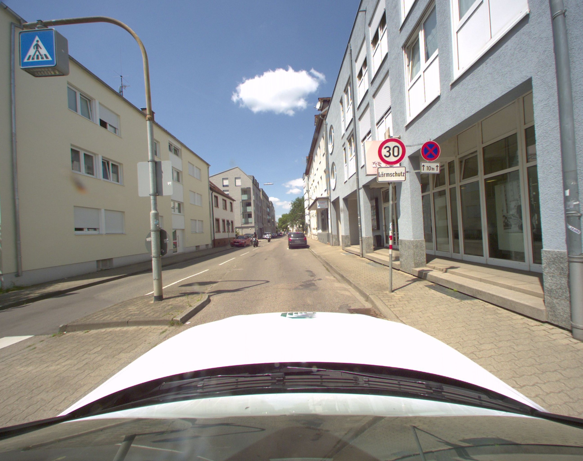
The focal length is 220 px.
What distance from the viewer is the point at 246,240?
27529 millimetres

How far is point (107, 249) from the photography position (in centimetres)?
1138

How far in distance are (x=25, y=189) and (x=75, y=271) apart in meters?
3.68

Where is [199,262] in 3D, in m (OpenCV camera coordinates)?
(-5.71, 1.97, 13.00)

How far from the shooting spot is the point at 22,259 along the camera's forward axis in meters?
7.72

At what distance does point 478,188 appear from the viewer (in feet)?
18.7

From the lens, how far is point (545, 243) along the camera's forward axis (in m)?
2.93

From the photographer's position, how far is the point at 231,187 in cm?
5245

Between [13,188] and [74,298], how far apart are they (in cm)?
522

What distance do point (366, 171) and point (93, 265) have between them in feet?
42.7

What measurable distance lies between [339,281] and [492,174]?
473 cm

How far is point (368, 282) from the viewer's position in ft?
18.3

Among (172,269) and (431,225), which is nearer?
(431,225)

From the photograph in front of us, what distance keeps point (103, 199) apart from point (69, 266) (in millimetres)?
3597

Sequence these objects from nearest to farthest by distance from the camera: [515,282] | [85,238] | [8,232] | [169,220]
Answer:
1. [515,282]
2. [8,232]
3. [85,238]
4. [169,220]

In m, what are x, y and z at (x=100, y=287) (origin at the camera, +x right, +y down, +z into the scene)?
(-6.66, 1.95, 7.46)

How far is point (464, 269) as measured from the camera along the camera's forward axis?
5245 millimetres

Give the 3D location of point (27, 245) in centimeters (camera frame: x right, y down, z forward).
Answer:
(-982, 60, 800)

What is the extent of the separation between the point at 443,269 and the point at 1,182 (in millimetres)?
14042

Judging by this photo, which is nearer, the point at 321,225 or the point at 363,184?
the point at 363,184

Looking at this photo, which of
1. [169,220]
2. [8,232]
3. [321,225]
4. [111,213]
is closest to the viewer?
[8,232]

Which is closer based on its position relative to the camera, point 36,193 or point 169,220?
point 36,193

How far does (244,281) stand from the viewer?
6.95 metres
